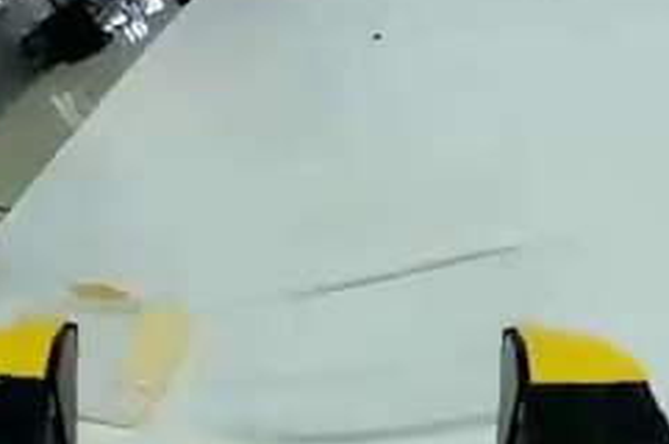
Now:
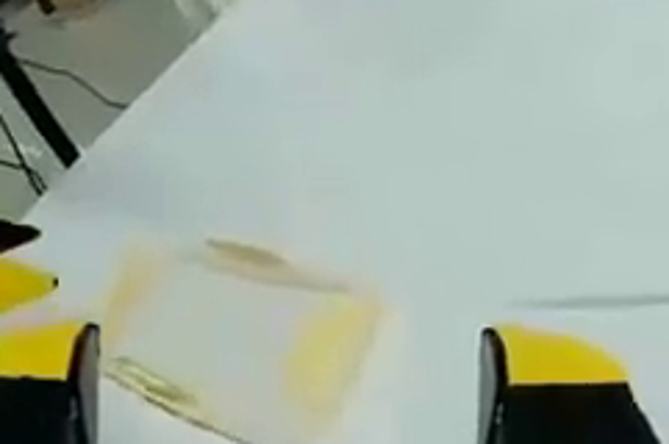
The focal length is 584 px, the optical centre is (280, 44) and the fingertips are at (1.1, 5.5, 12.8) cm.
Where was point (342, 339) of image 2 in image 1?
[166, 344]
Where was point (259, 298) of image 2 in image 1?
[106, 324]
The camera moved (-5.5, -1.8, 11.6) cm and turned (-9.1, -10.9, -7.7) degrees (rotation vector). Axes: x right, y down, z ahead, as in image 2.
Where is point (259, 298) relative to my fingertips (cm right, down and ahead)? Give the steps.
In image 1: (106, 324)
Lens distortion: too large to triangulate
Depth ~ 32.3 cm
Right of the camera ~ -1.2 cm
Down from the camera ~ 15.1 cm
From the fingertips = (right, down, depth) - fingertips = (-1.2, 15.1, 32.3) - (1.1, 5.5, 12.8) = (-2.3, 9.6, 19.5) cm
Would closing now pinch that exact spot? no
